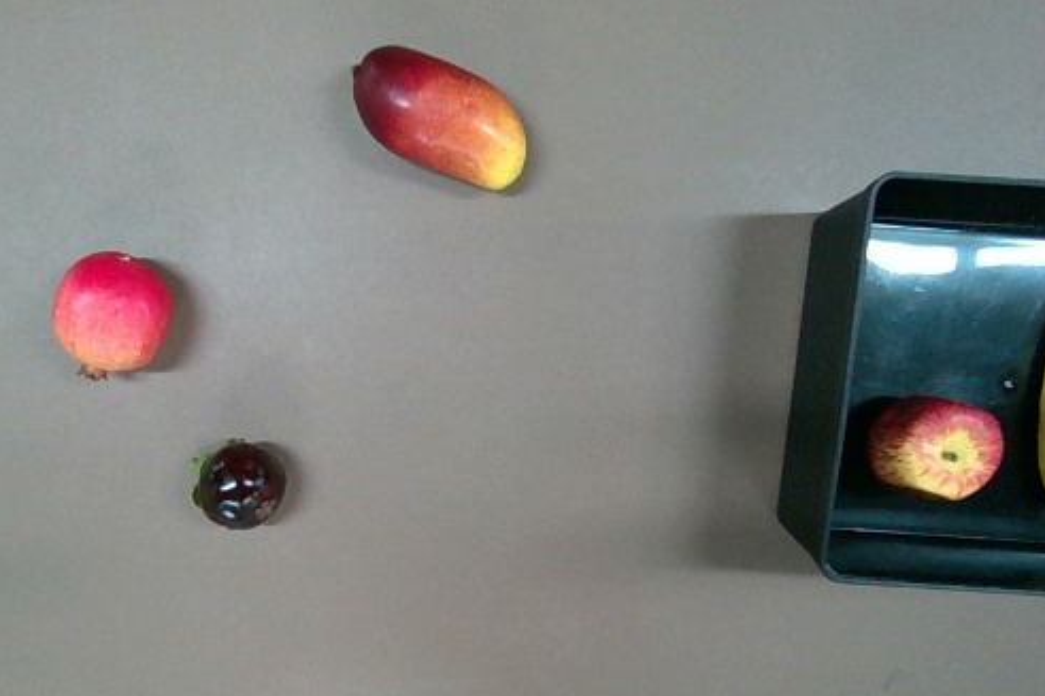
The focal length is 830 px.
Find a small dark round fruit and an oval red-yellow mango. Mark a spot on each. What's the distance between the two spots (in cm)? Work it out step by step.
Small dark round fruit: pixel (239, 486), depth ≈ 55.7 cm
Oval red-yellow mango: pixel (441, 118), depth ≈ 50.8 cm
Gap across the image ≈ 26.7 cm
Depth gap = 55.7 - 50.8 = 4.9 cm
Total distance = √(gap across the image² + depth gap²) = √(26.7² + 4.9²) = 27.1 cm
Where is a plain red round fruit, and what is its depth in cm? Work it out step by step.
Position in the image: (113, 316)
Opposite edges: (52, 316), (173, 316)
Size in pixels = 173 - 52 = 121 px
Actual size ≈ 7.5 cm
Distance from the camera = focal length × actual size / size in pixels = 830 × 7.5 / 121 = 51.4 cm
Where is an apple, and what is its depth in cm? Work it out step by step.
Position in the image: (933, 445)
Opposite edges: (924, 492), (946, 401)
Size in pixels = √((946 - 924)² + (492 - 401)²) = 94 px
Actual size ≈ 6.0 cm
Distance from the camera = focal length × actual size / size in pixels = 830 × 6.0 / 94 = 53.0 cm
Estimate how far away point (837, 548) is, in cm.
57.8
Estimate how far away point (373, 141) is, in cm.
56.5
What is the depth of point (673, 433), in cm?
59.2
